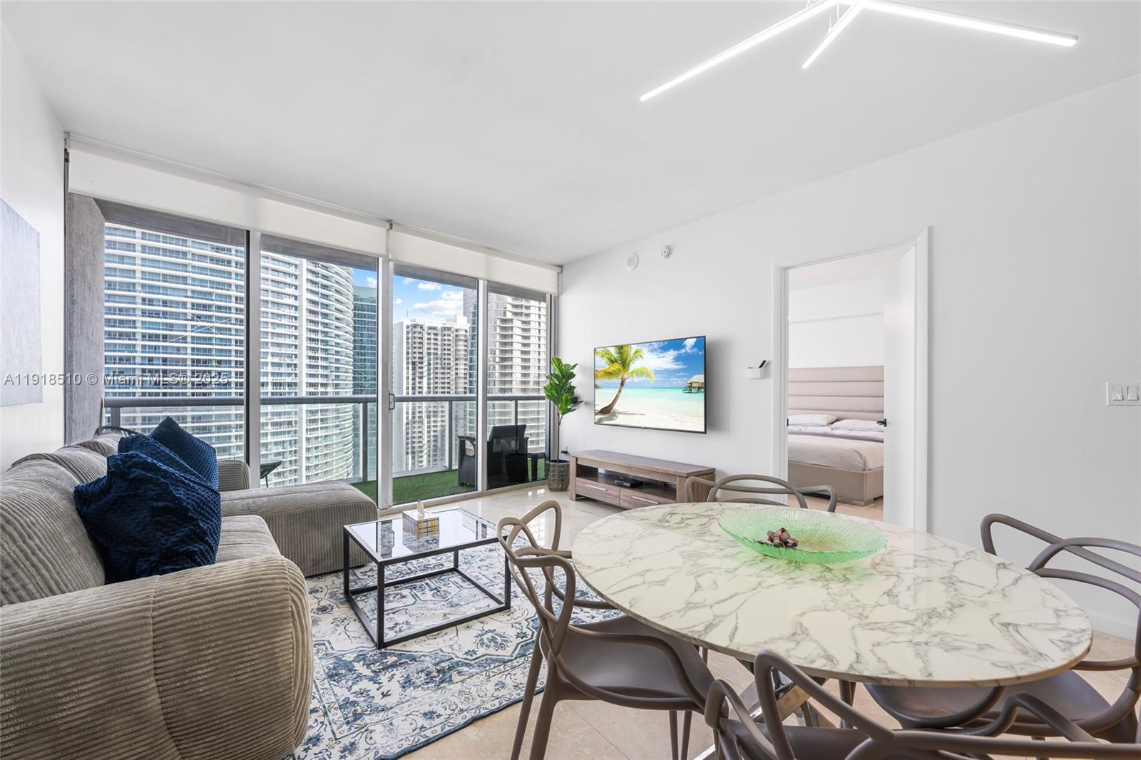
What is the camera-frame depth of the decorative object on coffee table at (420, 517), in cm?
237.1
